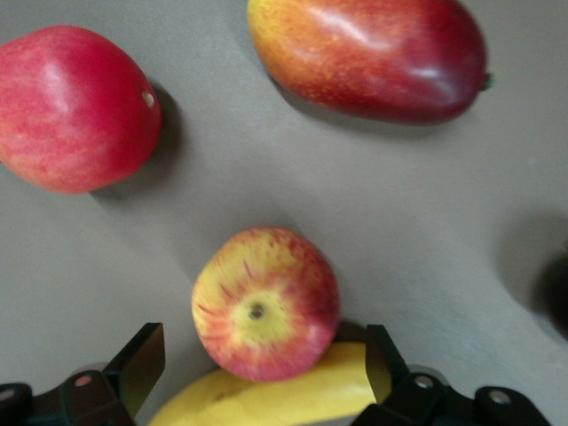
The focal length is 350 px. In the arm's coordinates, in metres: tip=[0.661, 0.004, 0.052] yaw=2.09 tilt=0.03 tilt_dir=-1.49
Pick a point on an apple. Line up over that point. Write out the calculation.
Apple: pixel (264, 296)
Spot straight below the gripper: (265, 346)
Gap right in the image ≈ 0.002 m
Gap up in the image ≈ 0.028 m
Image right, in the arm's axes = (cos(yaw), sin(yaw)) = (cos(2.09), sin(2.09)) = (-0.496, 0.868)
Image up, in the arm's axes = (-sin(yaw), cos(yaw)) = (-0.868, -0.496)
Move = gap right · image right + gap up · image up = 0.002 · (-0.496, 0.868) + 0.028 · (-0.868, -0.496) = (-0.025, -0.012) m
Goal = tip + move = (0.661, 0.004) + (-0.025, -0.012) = (0.636, -0.008) m
Length of the move = √((-0.025)² + (-0.012)²) = 0.028 m
Lined up to begin with (within 0.02 m)? 0.028 ≥ 0.02, so no
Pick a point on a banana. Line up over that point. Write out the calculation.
Banana: pixel (334, 390)
Spot straight below the gripper: (265, 346)
Gap right in the image ≈ 0.035 m
Gap up in the image ≈ -0.034 m
Image right, in the arm's axes = (cos(yaw), sin(yaw)) = (cos(2.09), sin(2.09)) = (-0.496, 0.868)
Image up, in the arm's axes = (-sin(yaw), cos(yaw)) = (-0.868, -0.496)
Move = gap right · image right + gap up · image up = 0.035 · (-0.496, 0.868) + (-0.034) · (-0.868, -0.496) = (0.012, 0.047) m
Goal = tip + move = (0.661, 0.004) + (0.012, 0.047) = (0.673, 0.051) m
Length of the move = √(0.012² + 0.047²) = 0.049 m
Lined up to begin with (within 0.02 m)? 0.049 ≥ 0.02, so no
